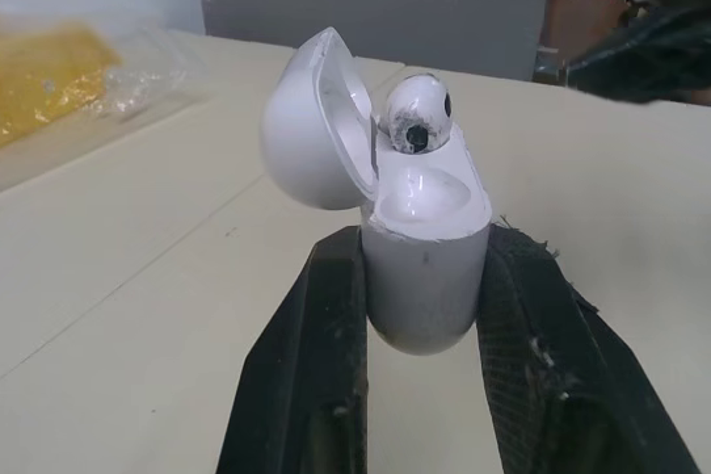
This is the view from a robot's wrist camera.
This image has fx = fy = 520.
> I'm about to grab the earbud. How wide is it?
0.01 m.
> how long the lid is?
0.03 m.
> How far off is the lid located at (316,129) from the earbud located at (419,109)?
0.02 m.
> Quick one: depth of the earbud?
0.08 m.
